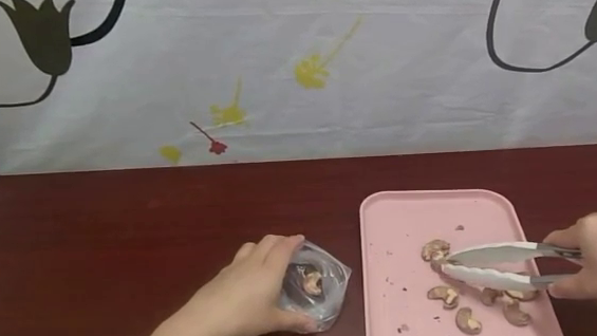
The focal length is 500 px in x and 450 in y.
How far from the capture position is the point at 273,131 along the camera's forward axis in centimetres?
64.2

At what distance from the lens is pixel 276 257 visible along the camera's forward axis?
0.460 m

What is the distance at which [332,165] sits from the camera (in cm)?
68.1

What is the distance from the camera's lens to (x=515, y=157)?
0.664 m

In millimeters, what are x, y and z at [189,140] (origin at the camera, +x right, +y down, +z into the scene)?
(-139, -38, 647)

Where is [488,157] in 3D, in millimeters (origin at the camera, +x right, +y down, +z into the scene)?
(255, -15, 672)

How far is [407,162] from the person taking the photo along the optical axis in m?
0.676

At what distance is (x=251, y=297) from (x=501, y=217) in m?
0.298

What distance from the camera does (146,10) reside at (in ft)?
1.717

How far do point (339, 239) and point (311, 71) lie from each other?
8.39 inches

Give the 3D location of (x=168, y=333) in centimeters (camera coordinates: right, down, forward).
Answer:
(-9.9, 14.1, 38.5)

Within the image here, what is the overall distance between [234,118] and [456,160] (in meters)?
0.299

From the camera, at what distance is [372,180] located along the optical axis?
25.48 inches

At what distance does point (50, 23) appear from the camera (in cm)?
53.6

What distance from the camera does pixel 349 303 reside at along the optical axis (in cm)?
49.0
